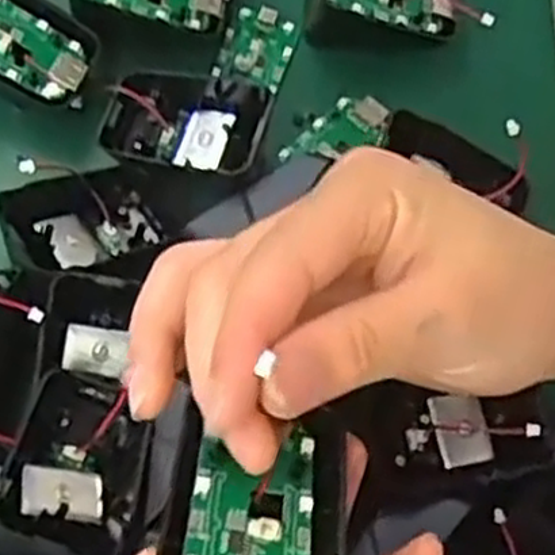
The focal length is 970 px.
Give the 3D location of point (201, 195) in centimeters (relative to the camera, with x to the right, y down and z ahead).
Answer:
(-3.3, -3.4, 41.2)

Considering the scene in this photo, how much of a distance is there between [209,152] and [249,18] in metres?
0.086

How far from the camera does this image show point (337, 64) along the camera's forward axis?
1.478 ft

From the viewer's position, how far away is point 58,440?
1.125ft

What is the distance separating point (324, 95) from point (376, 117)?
0.027 m

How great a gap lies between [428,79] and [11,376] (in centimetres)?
22.7

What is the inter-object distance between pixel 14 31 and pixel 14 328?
13.3 cm

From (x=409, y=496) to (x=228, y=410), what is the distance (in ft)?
0.510

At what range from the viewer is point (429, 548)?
0.815 feet

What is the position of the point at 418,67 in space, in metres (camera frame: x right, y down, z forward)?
(0.063, -0.094, 0.443)

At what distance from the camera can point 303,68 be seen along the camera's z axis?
0.451 meters

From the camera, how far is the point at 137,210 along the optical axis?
0.414 m

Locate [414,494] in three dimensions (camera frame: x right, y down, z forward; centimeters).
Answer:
(5.0, 7.9, 34.9)

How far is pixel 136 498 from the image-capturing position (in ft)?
1.067

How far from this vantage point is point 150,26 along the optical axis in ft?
1.396

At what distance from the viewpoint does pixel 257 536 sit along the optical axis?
231 millimetres

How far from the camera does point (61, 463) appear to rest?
339 millimetres
